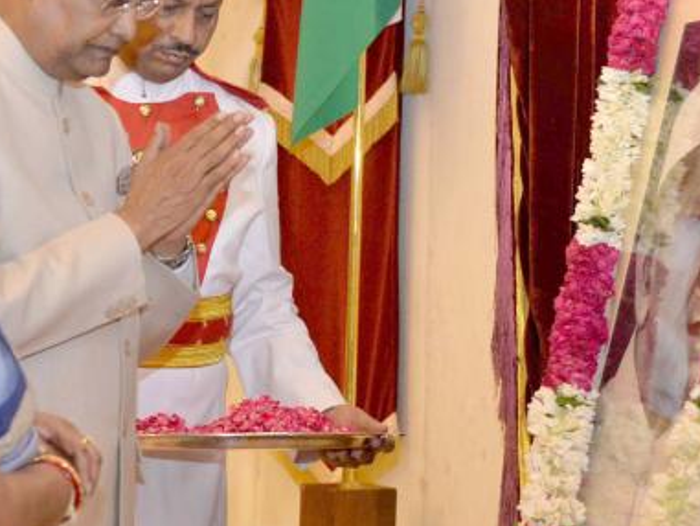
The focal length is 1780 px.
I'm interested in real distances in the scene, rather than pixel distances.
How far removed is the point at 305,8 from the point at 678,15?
1.48 metres

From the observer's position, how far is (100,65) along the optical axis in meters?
3.02

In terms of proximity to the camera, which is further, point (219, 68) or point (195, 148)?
point (219, 68)

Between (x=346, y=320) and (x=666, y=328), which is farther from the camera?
(x=346, y=320)

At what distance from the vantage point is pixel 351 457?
369 cm

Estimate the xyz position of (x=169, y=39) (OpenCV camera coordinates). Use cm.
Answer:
(-39, -49, 387)

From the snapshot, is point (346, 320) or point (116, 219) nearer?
point (116, 219)

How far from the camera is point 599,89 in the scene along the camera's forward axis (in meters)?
4.02

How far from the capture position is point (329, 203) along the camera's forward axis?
5.69m

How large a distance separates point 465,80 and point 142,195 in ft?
8.53

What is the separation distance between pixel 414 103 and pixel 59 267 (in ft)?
9.54

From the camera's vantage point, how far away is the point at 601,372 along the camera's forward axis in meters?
3.94

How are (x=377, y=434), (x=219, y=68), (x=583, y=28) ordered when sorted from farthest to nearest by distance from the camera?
1. (x=219, y=68)
2. (x=583, y=28)
3. (x=377, y=434)

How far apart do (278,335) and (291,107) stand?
191 cm

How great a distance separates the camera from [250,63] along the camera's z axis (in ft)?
19.7

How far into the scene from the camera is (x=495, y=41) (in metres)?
5.25

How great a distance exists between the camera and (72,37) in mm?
2957

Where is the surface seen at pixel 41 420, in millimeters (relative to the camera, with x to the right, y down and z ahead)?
(-410, 209, 2362)

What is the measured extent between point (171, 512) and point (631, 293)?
43.3 inches

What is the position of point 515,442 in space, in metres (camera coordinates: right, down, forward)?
(0.45, 0.48, 4.84)

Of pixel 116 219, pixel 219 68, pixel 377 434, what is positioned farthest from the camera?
pixel 219 68

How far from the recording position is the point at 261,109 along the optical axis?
4384mm

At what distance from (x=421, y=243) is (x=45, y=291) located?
2.89 m
